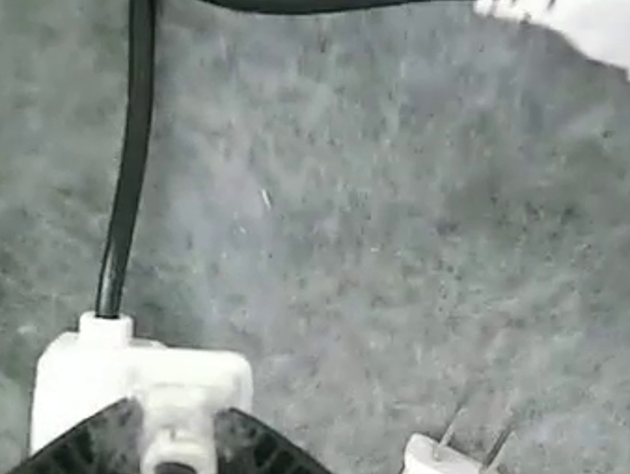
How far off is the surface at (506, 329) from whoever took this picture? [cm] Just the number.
19.8
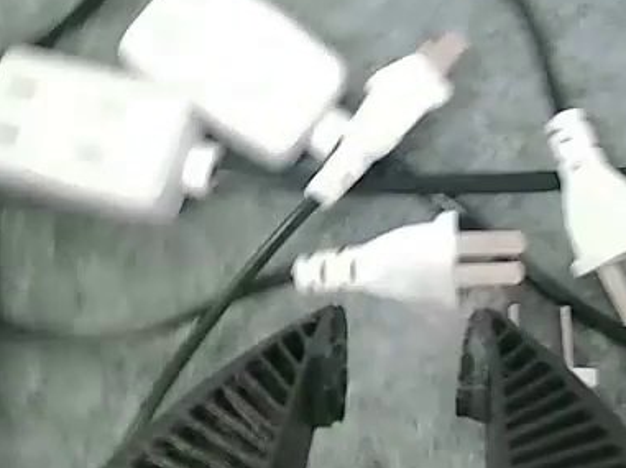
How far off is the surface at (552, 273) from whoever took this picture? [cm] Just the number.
17.9
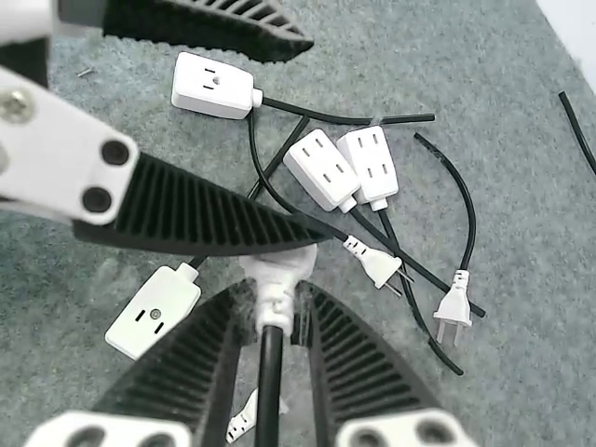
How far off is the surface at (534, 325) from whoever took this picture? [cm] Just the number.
32.0
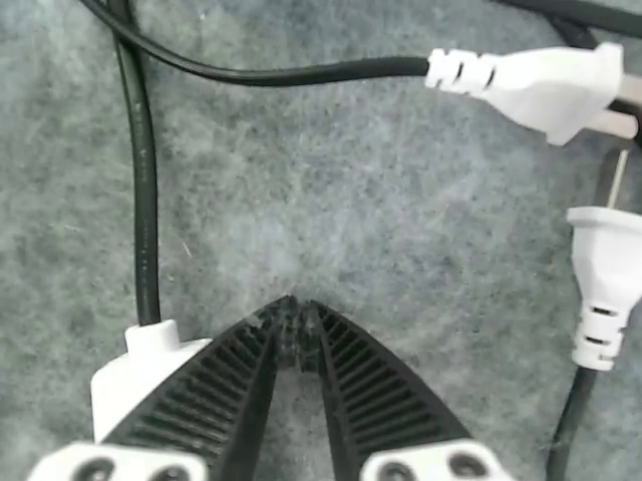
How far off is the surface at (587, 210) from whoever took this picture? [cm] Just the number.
11.2
